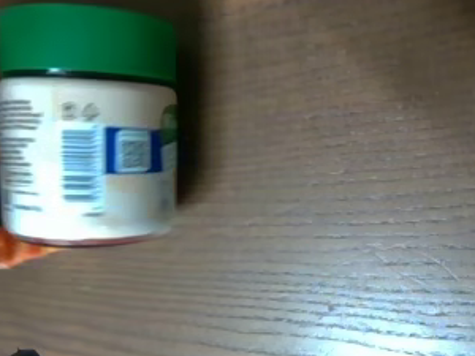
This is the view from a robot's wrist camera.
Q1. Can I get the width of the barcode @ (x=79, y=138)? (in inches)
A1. 0.5 in.

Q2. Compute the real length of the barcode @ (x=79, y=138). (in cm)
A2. 2.6 cm.

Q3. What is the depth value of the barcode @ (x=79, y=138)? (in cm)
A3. 17.7 cm.

